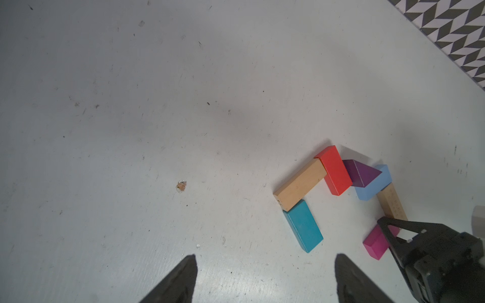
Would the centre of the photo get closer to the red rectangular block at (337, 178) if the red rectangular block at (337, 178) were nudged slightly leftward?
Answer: Yes
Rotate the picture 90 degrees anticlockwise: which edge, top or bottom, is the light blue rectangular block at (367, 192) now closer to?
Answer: Top
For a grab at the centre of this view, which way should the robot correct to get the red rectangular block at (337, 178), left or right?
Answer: Right
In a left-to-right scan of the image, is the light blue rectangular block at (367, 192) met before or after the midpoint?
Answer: After
